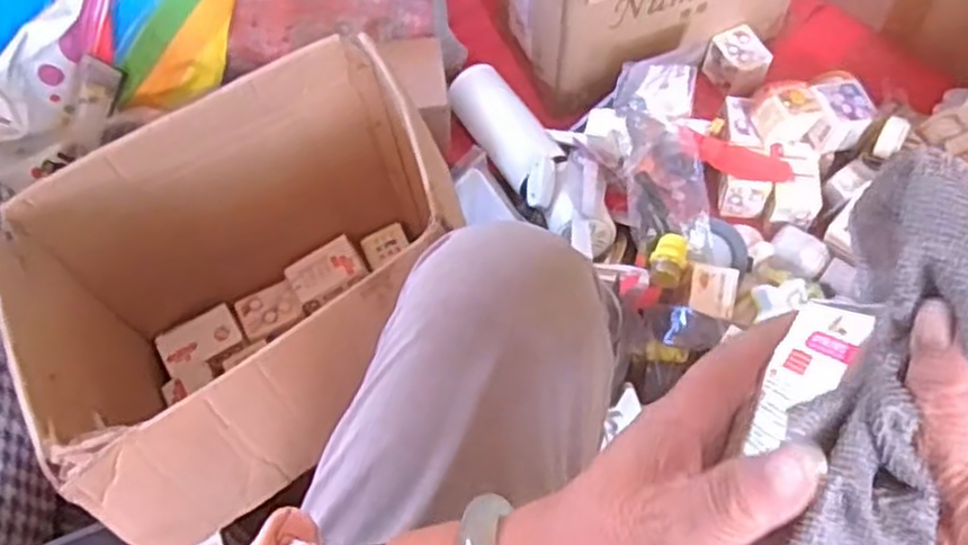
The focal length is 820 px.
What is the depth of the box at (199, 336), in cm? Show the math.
Endpoints: (160, 359), (236, 321)
Physical span ≈ 8.9 cm
Span in the image = √((236 − 160)² + (359 − 321)²) = 85 px
Depth = focal length × physical span ÷ span in the image = 820 × 8.9 ÷ 85 = 85.9 cm
